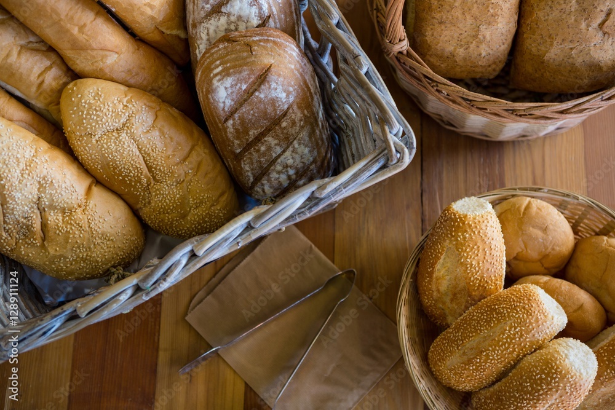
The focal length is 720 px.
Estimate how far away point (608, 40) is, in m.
0.90
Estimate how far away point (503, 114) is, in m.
0.88
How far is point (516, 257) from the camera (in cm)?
90.2
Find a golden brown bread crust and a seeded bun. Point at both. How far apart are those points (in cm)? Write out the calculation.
Golden brown bread crust: at (149, 157), depth: about 85.8 cm
Seeded bun: at (495, 336), depth: about 80.9 cm
Offset in the image plane: about 44.9 cm
Depth offset = 85.8 - 80.9 = 4.9 cm
Distance = sqrt(offset in the image plane^2 + depth offset^2) = sqrt(44.9^2 + 4.9^2) = 45.2 cm
